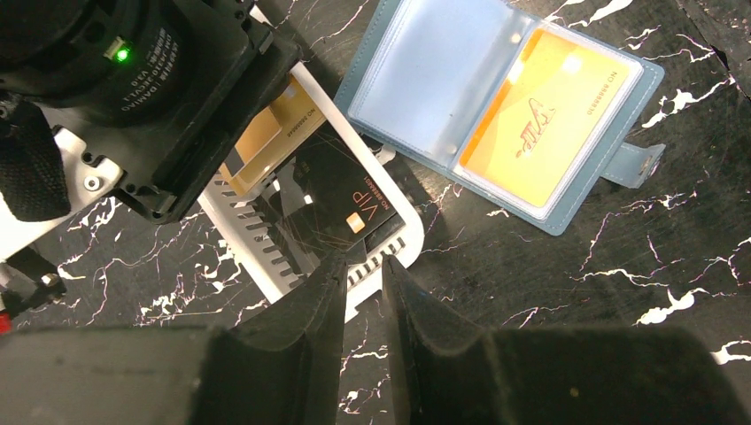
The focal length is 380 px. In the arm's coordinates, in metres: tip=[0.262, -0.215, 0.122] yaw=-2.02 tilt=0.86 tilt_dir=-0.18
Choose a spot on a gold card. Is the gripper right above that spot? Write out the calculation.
Gold card: pixel (564, 80)
Where the gripper would land: (399, 241)
Offset right in the picture ~ 0.086 m
Offset up in the picture ~ 0.089 m
Picture right, in the arm's axes = (cos(yaw), sin(yaw)) = (cos(-2.02), sin(-2.02)) = (-0.434, -0.901)
Picture up, in the arm's axes = (-sin(yaw), cos(yaw)) = (0.901, -0.434)
Move = offset right * picture right + offset up * picture up = 0.086 * (-0.434, -0.901) + 0.089 * (0.901, -0.434) = (0.043, -0.116) m
Goal = tip + move = (0.262, -0.215) + (0.043, -0.116) = (0.305, -0.331) m
Length of the move = sqrt(0.043**2 + (-0.116)**2) = 0.124 m
Lined up (within 0.02 m)? 0.124 >= 0.02, so no
